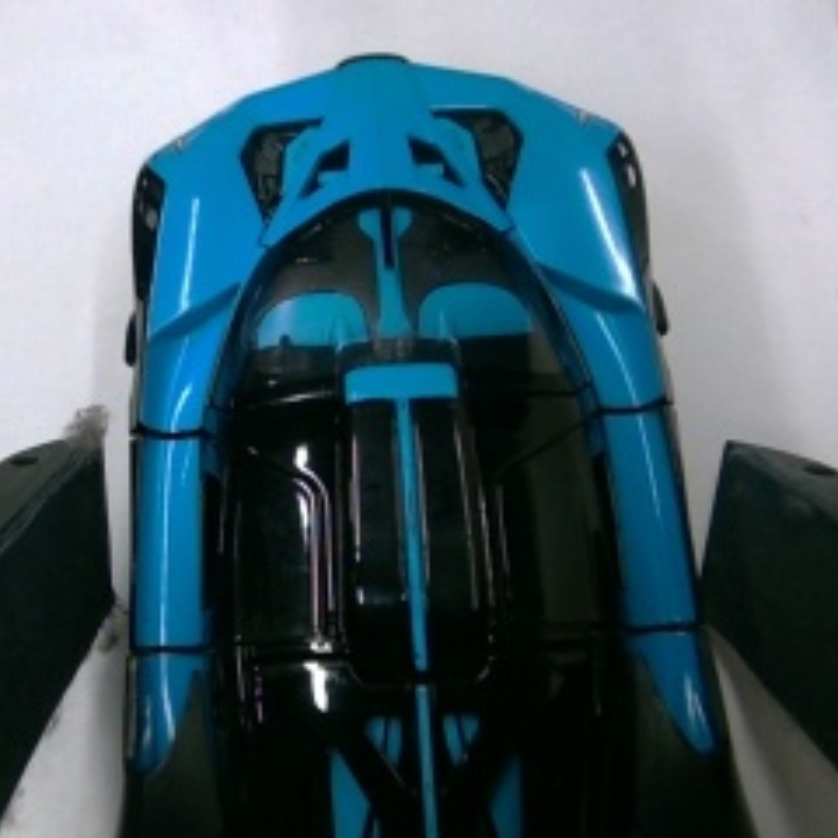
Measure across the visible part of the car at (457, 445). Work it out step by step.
Actual span ≈ 5.6 cm
Endpoints: (134, 448), (675, 444)
Apparent span = √((675 - 134)² + (448 - 444)²) = 541 px
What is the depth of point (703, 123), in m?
0.126
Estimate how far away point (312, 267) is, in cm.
8.7
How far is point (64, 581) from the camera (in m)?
0.079
